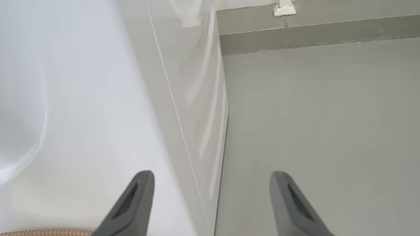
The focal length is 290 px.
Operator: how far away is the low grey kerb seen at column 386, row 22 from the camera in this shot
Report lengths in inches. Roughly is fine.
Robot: around 39 inches
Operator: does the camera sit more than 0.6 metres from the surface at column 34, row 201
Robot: no
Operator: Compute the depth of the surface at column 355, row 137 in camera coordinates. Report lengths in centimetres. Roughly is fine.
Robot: around 66 centimetres
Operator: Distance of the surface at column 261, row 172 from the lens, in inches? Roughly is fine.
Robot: around 24 inches
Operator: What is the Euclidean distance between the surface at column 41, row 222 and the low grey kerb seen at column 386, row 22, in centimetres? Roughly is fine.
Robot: around 109 centimetres
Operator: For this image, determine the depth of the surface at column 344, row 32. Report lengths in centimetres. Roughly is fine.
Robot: around 101 centimetres
